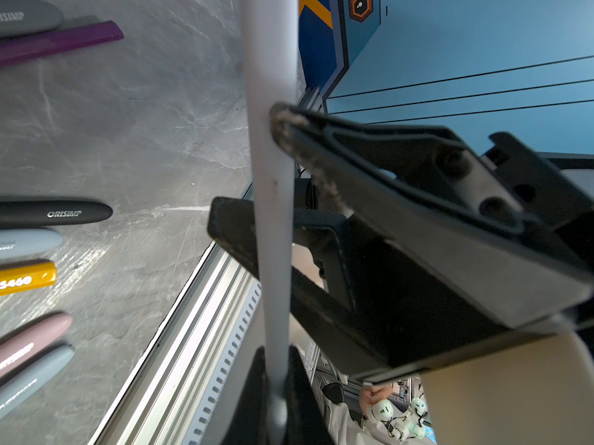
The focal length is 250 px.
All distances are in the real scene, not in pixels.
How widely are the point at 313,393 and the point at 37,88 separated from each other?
21.4 centimetres

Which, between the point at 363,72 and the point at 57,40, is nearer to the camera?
the point at 57,40

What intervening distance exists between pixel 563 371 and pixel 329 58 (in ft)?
1.974

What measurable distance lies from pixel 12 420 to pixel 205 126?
10.17 inches

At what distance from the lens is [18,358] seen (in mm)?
137

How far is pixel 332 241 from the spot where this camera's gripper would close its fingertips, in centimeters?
5.3

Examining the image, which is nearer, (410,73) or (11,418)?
(11,418)

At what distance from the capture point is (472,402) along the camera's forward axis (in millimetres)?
92

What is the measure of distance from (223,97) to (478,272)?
0.994 feet

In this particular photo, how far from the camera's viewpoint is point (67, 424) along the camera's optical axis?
6.60 inches

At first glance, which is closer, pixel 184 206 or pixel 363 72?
pixel 184 206

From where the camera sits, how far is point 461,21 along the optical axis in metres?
0.450

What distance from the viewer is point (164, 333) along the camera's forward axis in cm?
24.2

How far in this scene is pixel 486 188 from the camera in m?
0.085

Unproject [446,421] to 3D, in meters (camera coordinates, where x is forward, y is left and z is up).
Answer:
(0.097, -0.054, -0.068)

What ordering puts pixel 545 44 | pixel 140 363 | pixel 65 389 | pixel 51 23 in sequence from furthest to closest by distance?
1. pixel 545 44
2. pixel 140 363
3. pixel 65 389
4. pixel 51 23

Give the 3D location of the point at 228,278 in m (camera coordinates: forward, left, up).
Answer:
(0.332, 0.094, -0.071)

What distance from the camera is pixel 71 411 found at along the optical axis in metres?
0.169

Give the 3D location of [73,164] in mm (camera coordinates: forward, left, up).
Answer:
(159, 153, 37)

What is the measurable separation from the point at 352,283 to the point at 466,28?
555 mm

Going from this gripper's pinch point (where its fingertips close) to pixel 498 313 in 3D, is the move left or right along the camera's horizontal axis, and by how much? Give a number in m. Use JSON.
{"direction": "right", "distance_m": 0.062}

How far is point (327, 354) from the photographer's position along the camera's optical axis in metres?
0.102

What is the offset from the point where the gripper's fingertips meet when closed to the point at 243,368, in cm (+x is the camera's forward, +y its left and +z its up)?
(27.9, 7.5, -15.8)

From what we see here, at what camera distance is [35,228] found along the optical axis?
0.141 meters

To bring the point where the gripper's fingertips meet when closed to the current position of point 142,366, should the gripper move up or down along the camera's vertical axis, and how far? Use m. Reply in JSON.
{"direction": "down", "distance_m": 0.078}

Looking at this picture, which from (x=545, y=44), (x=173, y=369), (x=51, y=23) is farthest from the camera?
(x=545, y=44)

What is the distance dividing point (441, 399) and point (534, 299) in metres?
0.054
